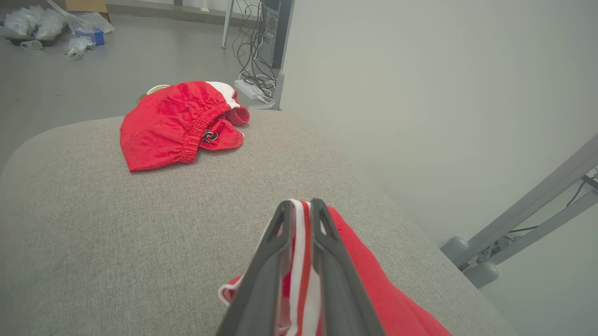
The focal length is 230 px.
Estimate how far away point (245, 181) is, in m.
0.30
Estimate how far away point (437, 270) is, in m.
0.30
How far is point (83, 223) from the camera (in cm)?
21.6
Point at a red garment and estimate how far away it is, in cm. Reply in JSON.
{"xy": [183, 118], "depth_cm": 31.9}
